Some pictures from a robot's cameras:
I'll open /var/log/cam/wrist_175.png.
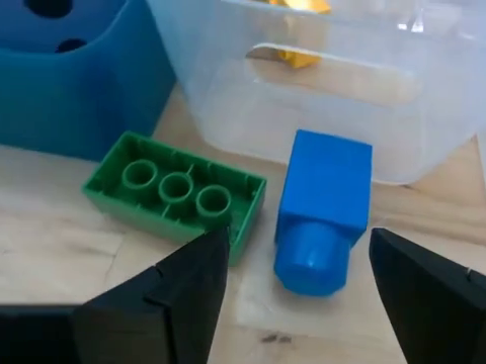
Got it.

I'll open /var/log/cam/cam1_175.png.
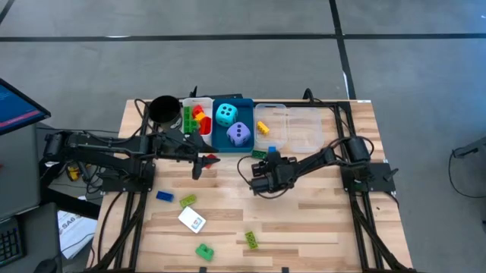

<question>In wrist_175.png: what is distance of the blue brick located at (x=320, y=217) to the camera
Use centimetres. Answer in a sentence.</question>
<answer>Along the camera's viewing axis, the blue brick located at (x=320, y=217) is 11.1 cm out.</answer>
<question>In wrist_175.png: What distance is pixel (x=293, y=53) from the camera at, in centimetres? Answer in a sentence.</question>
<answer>The depth of pixel (x=293, y=53) is 18.5 cm.</answer>
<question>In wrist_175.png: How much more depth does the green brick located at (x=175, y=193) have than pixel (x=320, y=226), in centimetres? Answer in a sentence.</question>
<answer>The difference in camera distance, the green brick located at (x=175, y=193) minus pixel (x=320, y=226), is 2.5 cm.</answer>
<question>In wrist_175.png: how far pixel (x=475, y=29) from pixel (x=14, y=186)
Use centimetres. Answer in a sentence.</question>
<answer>Taking depth into account, pixel (x=475, y=29) and pixel (x=14, y=186) are 29.3 cm apart.</answer>
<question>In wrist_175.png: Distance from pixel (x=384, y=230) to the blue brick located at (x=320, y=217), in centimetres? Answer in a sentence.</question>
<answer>distance from the blue brick located at (x=320, y=217) to pixel (x=384, y=230) is roughly 2.1 cm</answer>
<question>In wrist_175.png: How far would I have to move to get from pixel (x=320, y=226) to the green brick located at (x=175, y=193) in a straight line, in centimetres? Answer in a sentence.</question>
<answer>distance from pixel (x=320, y=226) to the green brick located at (x=175, y=193) is roughly 6.0 cm</answer>
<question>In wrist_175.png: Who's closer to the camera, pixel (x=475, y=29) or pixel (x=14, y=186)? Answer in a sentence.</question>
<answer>Depth-wise, of pixel (x=475, y=29) and pixel (x=14, y=186), the nearer is pixel (x=14, y=186).</answer>
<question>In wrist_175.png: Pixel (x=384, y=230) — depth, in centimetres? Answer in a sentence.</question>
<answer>Seen from the camera, pixel (x=384, y=230) lies at a depth of 9.9 cm.</answer>
